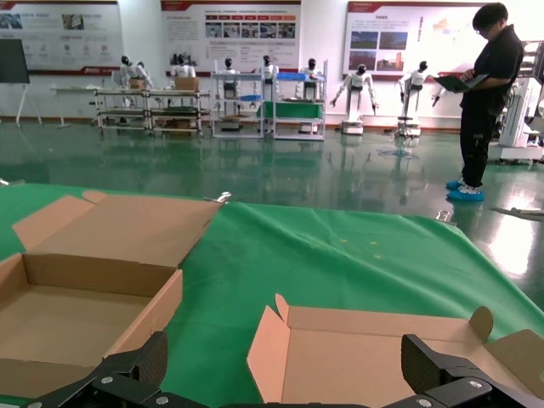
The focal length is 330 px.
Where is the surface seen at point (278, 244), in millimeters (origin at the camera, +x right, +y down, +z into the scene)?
(9, 76, 657)

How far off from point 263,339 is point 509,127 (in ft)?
15.64

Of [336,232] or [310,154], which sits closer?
[336,232]

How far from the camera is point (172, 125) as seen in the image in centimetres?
537.2

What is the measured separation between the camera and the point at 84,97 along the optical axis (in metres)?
5.63

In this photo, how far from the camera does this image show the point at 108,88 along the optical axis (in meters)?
5.18

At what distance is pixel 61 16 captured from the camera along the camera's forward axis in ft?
17.33

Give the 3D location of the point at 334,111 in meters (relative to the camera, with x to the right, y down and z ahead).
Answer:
(1.006, -1.562, 5.521)

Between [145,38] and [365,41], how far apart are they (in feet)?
11.73

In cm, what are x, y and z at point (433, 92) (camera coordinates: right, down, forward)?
(256.9, -183.5, 533.3)

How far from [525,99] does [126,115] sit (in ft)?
18.12

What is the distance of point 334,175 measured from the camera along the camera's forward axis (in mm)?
3659

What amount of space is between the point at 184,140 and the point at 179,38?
6.093 ft

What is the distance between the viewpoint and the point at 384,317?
461 millimetres

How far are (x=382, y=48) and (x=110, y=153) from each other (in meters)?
4.31

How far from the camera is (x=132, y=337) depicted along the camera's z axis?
0.35 m

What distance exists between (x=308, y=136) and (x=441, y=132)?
92.63 inches

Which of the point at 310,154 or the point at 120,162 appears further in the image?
the point at 310,154

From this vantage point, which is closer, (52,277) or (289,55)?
(52,277)

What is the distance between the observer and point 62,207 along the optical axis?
57.1cm

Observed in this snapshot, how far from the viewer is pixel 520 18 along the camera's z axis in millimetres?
4498

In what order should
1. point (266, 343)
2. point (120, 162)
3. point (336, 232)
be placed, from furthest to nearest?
1. point (120, 162)
2. point (336, 232)
3. point (266, 343)

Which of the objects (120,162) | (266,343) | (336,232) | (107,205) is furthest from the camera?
(120,162)
